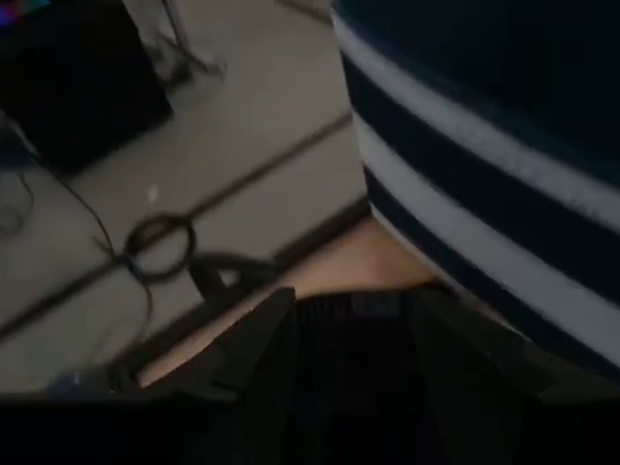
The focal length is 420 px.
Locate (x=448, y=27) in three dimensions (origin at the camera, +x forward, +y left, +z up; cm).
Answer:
(40.0, -13.4, 19.7)

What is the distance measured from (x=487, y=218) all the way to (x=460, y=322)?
0.671 ft

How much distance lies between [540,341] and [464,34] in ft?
1.001

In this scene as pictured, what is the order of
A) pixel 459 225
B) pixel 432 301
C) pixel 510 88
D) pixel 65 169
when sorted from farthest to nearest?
pixel 65 169 → pixel 510 88 → pixel 459 225 → pixel 432 301

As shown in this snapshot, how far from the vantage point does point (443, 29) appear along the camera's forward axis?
1.315 feet

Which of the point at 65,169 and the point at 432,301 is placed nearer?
the point at 432,301

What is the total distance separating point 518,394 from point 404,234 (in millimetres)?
360

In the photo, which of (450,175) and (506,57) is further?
(506,57)

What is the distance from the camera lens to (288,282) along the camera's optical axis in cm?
44.3

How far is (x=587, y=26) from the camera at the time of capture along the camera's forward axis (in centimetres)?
39.9

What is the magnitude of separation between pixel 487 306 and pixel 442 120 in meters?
0.201

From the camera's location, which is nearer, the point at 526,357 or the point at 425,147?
the point at 526,357

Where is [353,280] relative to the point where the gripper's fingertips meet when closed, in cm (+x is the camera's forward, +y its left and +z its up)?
(32.2, -3.2, -3.0)

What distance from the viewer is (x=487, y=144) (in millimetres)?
221

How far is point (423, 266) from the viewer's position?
1.414 feet

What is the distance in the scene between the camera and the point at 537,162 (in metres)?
0.200

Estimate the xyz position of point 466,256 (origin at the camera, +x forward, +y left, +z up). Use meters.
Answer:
(0.331, -0.125, -0.019)

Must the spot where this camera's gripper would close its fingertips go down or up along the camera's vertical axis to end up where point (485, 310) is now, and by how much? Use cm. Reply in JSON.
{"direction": "down", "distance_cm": 5.3}

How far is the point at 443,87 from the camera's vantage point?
0.221 metres

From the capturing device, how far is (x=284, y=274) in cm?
44.9

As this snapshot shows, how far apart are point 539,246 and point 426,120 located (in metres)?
0.101

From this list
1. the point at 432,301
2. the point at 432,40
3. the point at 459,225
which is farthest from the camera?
the point at 432,40

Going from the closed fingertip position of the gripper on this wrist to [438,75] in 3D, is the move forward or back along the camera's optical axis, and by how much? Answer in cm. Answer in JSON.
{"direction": "forward", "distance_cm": 11.2}

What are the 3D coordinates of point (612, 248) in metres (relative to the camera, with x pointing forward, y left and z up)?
(0.200, -0.148, -0.008)

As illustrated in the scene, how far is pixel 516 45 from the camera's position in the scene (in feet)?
1.498

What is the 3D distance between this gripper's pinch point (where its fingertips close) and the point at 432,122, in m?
0.178

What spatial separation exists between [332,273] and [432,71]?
0.256 meters
